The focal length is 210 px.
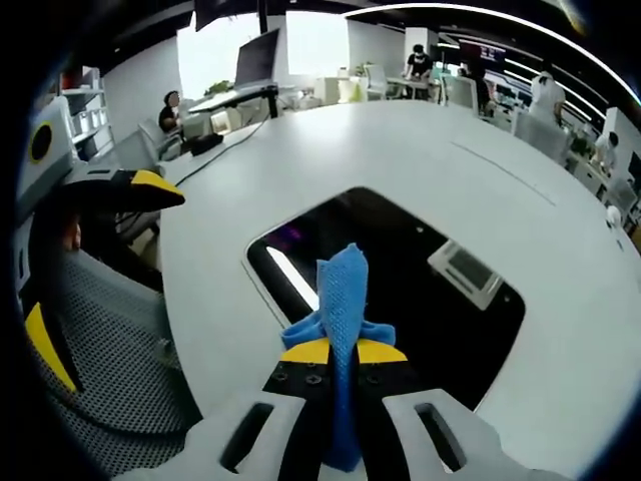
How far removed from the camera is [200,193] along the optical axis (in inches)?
11.15

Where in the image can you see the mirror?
(421,311)

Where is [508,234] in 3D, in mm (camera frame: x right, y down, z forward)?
(216, -13, 194)

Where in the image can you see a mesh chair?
(109, 371)

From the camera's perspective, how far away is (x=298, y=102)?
371.5cm

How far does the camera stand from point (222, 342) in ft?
0.44

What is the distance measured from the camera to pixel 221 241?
0.680ft

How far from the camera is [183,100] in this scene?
1542 mm

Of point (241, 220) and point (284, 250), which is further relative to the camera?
point (241, 220)

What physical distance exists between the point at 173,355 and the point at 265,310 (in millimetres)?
100

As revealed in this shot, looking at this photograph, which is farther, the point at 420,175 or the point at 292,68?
the point at 292,68

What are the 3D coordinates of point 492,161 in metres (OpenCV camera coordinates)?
(0.352, -0.185, 0.341)

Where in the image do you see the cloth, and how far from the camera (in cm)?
[343,302], 11.3 cm

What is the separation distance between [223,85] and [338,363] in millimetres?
2845

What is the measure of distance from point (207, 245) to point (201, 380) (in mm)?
143

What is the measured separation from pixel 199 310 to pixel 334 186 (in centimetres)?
20.8

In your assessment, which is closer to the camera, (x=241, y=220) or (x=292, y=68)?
(x=241, y=220)

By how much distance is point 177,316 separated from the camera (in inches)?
5.80

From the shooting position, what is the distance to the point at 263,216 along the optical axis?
0.754 feet

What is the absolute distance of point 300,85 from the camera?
11.939 ft
